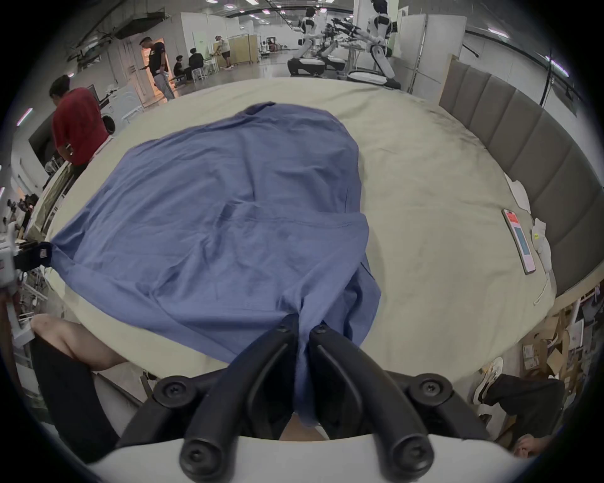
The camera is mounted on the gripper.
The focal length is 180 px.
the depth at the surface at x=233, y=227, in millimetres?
Roughly 186 millimetres.
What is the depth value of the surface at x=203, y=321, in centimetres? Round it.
Roughly 13 centimetres.
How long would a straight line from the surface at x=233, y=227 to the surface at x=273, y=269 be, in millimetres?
Roughly 69 millimetres.
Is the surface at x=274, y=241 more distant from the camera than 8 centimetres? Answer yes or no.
Yes.
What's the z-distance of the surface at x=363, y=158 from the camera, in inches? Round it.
Roughly 11 inches.
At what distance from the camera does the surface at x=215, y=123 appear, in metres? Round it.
Roughly 0.33 metres.
